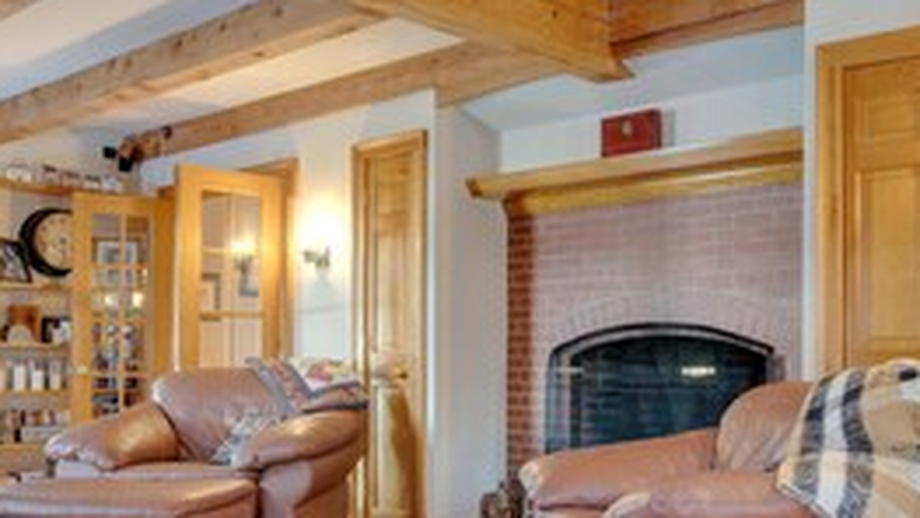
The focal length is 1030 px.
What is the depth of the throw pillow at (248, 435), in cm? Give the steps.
Opposite edges: (265, 412), (220, 464)
Physical size ≈ 29.6 cm
Size in pixels = √((265 − 220)² + (464 − 412)²) = 69 px
Depth = focal length × physical size / size in pixels = 1030 × 29.6 / 69 = 441.9 cm
